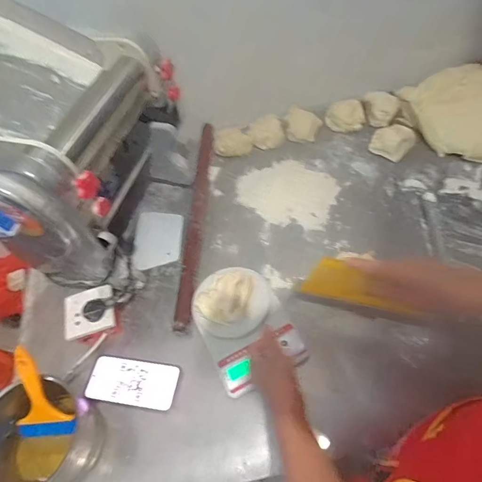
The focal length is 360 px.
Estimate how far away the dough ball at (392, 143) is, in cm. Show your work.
Opposite edges: (374, 132), (411, 148)
Actual span parallel to the image plane ≈ 9.9 cm
Span in the image = √((411 − 374)² + (148 − 132)²) = 40 px
Depth = focal length × actual span / span in the image = 360 × 9.9 / 40 = 89.1 cm
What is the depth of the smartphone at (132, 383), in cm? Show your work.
Opposite edges: (90, 375), (176, 389)
Actual span parallel to the image plane ≈ 15.1 cm
Span in the image = √((176 − 90)² + (389 − 375)²) = 87 px
Depth = focal length × actual span / span in the image = 360 × 15.1 / 87 = 62.5 cm
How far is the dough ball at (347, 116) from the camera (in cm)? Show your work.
Opposite edges: (323, 117), (365, 117)
Actual span parallel to the image plane ≈ 10.8 cm
Span in the image = 365 − 323 = 42 px
Depth = focal length × actual span / span in the image = 360 × 10.8 / 42 = 92.6 cm
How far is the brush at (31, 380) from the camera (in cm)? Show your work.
Opposite edges: (21, 346), (26, 437)
Actual span parallel to the image plane ≈ 13.7 cm
Span in the image = √((26 − 21)² + (437 − 346)²) = 91 px
Depth = focal length × actual span / span in the image = 360 × 13.7 / 91 = 54.2 cm
